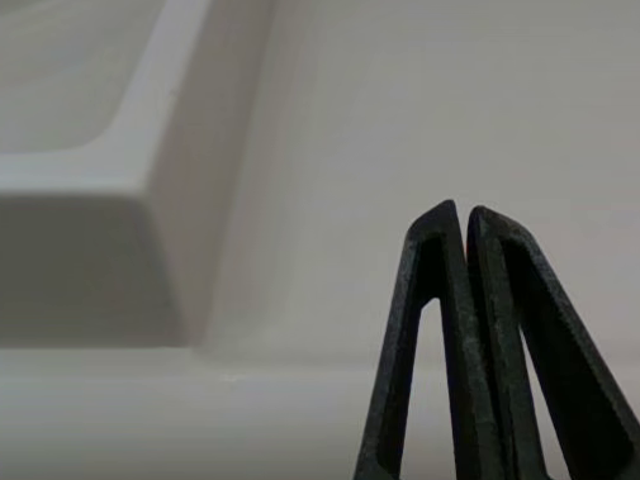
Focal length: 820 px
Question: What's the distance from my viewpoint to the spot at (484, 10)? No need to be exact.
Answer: About 365 mm.

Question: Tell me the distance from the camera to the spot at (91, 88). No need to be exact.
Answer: The camera is 392 mm from the spot at (91, 88).

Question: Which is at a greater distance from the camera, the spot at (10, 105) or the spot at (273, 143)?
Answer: I'd go with the spot at (10, 105).

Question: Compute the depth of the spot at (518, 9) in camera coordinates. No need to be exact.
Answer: It's roughly 365 mm from the lens.

